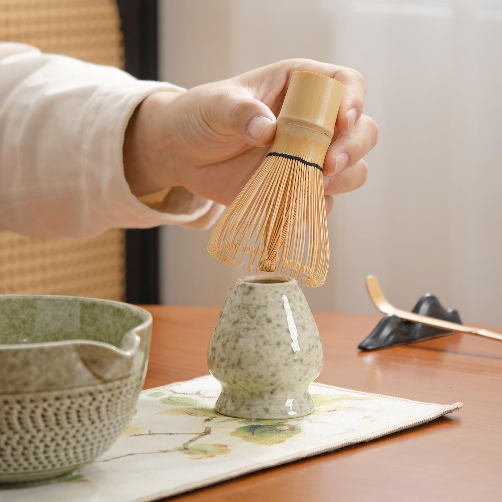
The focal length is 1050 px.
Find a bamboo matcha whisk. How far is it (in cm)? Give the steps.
Position in the image: (286, 191)
Edge pixels: (263, 271), (321, 76)
Apparent span = sqrt((321 - 263)^2 + (271 - 76)^2) = 203 px
True span: about 10.5 cm
Distance = focal length * true span / apparent span = 1050 * 10.5 / 203 = 54.3 cm
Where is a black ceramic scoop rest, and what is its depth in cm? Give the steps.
Position in the image: (407, 329)
Edge pixels: (358, 347), (453, 309)
Apparent span = sqrt((453 - 358)^2 + (347 - 309)^2) = 102 px
True span: about 6.7 cm
Distance = focal length * true span / apparent span = 1050 * 6.7 / 102 = 69.0 cm
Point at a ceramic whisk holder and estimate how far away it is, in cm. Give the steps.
Position in the image: (265, 349)
Edge pixels: (264, 418), (266, 275)
Apparent span = sqrt((266 - 264)^2 + (418 - 275)^2) = 143 px
True span: about 7.1 cm
Distance = focal length * true span / apparent span = 1050 * 7.1 / 143 = 52.1 cm
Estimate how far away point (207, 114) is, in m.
0.668
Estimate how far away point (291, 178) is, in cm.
53.4
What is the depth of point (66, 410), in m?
0.418
